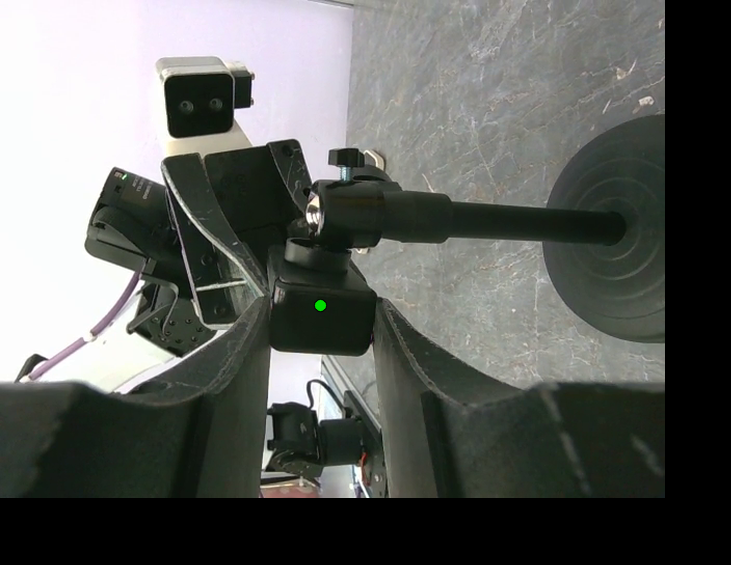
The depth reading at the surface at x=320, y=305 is 136 mm.
